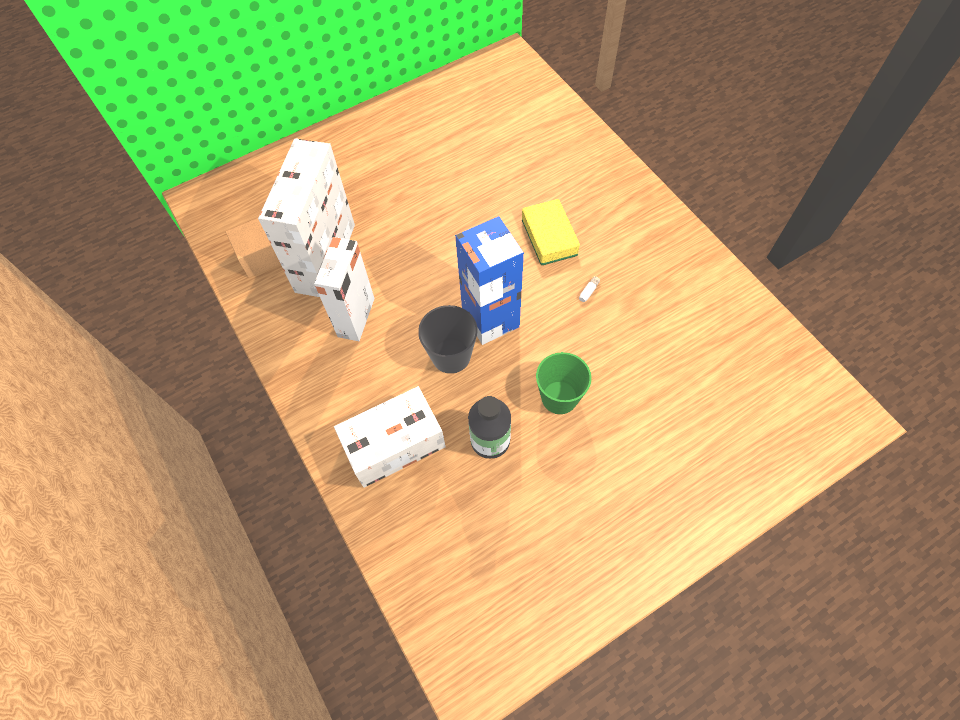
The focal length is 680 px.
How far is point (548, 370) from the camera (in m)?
1.02
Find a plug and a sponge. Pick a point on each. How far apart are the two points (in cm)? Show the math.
Plug: at (589, 289), depth: about 111.5 cm
Sponge: at (550, 232), depth: about 114.5 cm
Difference in the image plane: about 11.6 cm
Depth difference = 114.5 - 111.5 = 3.0 cm
Total distance = sqrt(difference in the image plane^2 + depth difference^2) = sqrt(11.6^2 + 3.0^2) = 12.0 cm
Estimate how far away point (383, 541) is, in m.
0.95
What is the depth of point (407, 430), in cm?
95.2
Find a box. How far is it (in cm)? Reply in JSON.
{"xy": [345, 288], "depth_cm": 98.3}
